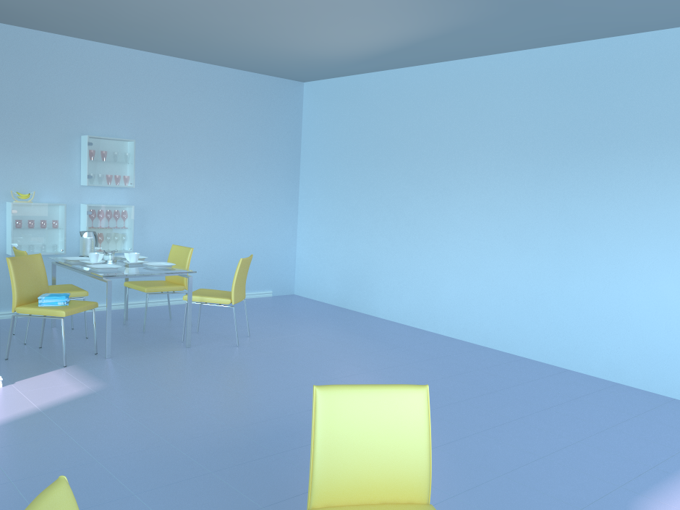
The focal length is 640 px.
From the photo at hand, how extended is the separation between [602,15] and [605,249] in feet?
5.24

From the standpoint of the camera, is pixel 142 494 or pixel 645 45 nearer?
pixel 142 494

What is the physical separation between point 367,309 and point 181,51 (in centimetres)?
313

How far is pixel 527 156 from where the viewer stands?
5.20 m

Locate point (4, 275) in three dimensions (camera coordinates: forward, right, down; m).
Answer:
(5.56, -2.91, 0.18)

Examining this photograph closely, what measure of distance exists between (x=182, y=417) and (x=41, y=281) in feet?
6.04

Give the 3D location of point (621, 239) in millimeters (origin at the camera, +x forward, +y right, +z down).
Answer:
(4569, 1997, -108)

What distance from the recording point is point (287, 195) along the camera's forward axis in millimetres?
7505

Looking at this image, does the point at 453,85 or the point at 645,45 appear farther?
the point at 453,85

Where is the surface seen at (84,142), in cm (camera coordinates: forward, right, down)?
(582, -232, -102)

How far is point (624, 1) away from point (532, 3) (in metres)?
0.54

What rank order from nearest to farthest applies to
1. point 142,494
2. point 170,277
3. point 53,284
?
1. point 142,494
2. point 53,284
3. point 170,277

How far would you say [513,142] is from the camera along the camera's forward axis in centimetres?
531

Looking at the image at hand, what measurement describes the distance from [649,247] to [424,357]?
1803mm

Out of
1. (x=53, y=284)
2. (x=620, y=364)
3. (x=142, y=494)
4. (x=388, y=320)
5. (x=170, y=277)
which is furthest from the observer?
(x=388, y=320)

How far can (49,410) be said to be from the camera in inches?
136

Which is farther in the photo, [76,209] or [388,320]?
[388,320]

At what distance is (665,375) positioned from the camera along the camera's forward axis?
4330 mm

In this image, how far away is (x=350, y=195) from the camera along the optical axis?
687cm

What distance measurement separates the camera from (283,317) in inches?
249

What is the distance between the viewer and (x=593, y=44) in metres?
4.89

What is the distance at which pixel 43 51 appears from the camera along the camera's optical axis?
18.3 feet

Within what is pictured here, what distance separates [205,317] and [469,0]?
3645mm
